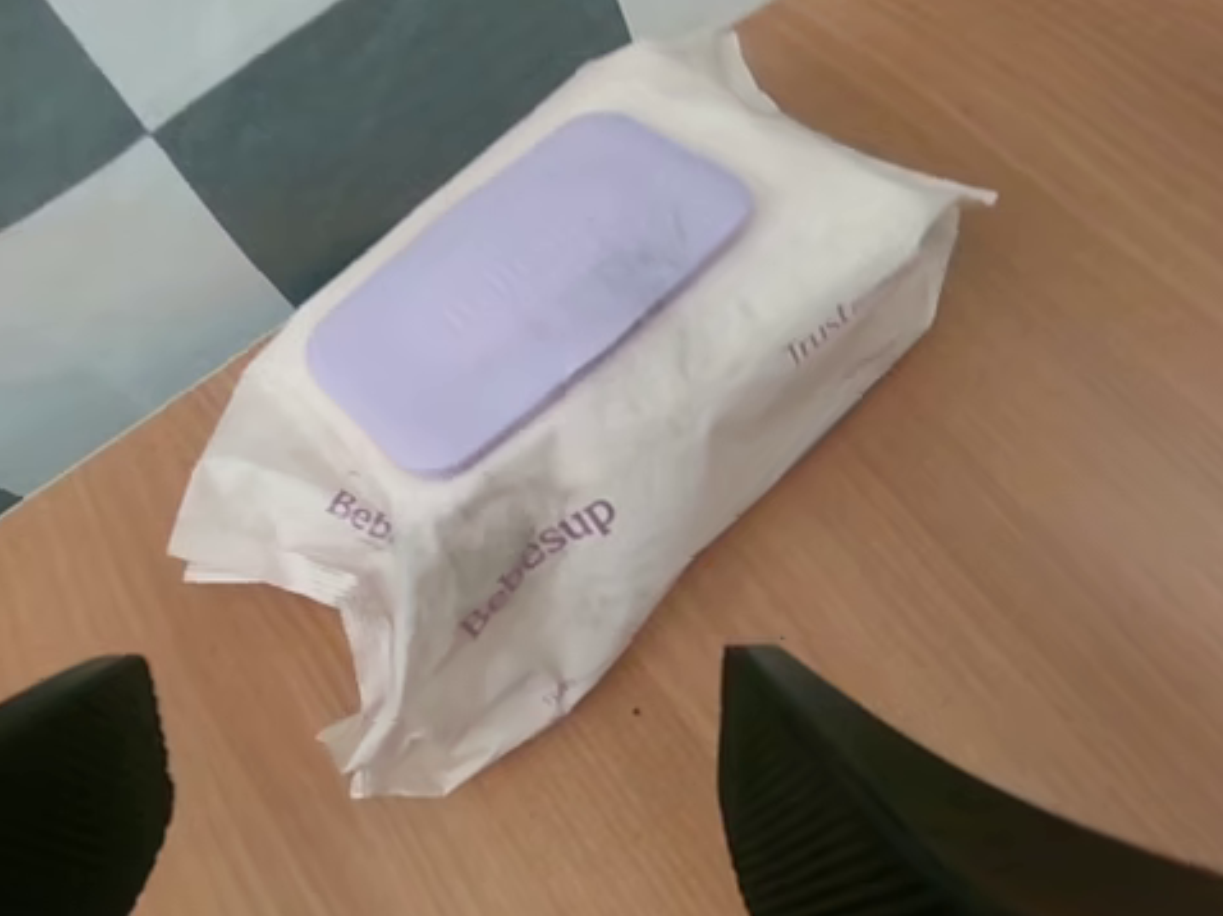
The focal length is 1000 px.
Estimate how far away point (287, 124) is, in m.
0.319
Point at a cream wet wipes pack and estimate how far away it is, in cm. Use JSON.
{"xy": [564, 543], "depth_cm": 24.4}
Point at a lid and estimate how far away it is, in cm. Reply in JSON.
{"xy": [530, 287], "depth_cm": 24.0}
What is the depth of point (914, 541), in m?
0.275
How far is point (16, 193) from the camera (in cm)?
29.3
